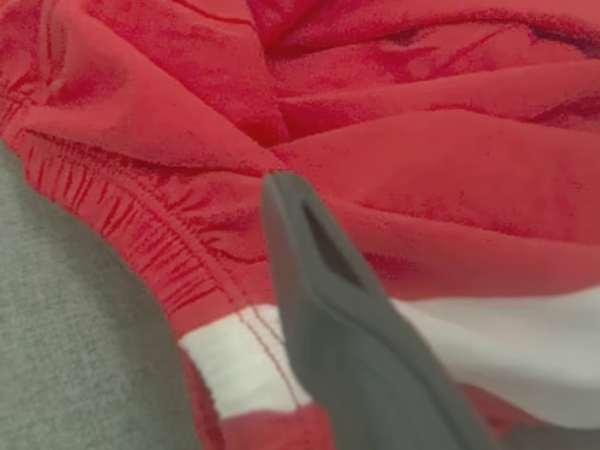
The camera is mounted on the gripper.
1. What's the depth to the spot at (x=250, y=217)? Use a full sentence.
The spot at (x=250, y=217) has a depth from the camera of 15.3cm.
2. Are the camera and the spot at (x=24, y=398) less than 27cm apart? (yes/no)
yes
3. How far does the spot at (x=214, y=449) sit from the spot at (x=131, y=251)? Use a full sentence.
The actual distance between the spot at (x=131, y=251) and the spot at (x=214, y=449) is close to 4.6cm.
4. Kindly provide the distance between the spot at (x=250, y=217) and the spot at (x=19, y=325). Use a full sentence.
The vector from the spot at (x=250, y=217) to the spot at (x=19, y=325) has a length of 6.8cm.
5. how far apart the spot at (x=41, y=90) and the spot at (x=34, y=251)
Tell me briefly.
Straight-line distance, the spot at (x=41, y=90) to the spot at (x=34, y=251): 4.6cm.
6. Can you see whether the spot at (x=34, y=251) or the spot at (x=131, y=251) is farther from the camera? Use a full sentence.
Looking at the spot at (x=34, y=251) and the spot at (x=131, y=251), the one further back is the spot at (x=34, y=251).
